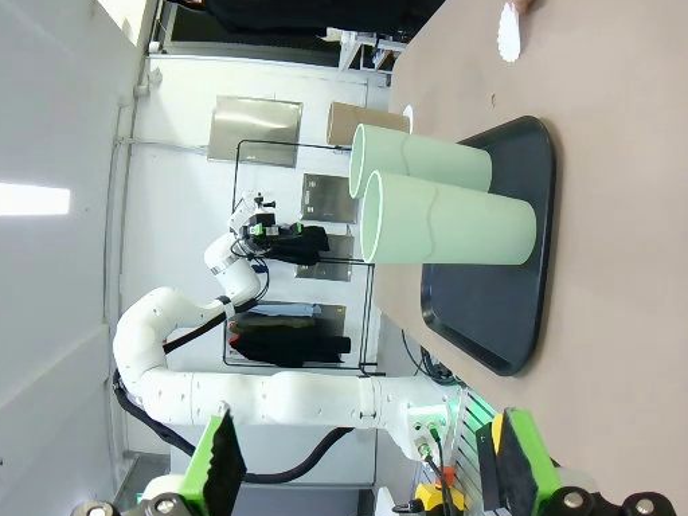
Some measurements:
camera range to the spot at x=433, y=473: 921 millimeters
distance camera to the spot at x=604, y=297: 337 millimeters
closest between the spot at x=143, y=122 and the spot at x=571, y=231: the spot at x=571, y=231
viewer distance to the spot at x=125, y=188: 4144 millimeters
distance camera to the spot at x=210, y=195: 4258 millimeters
camera depth of the spot at x=483, y=260: 456 millimeters
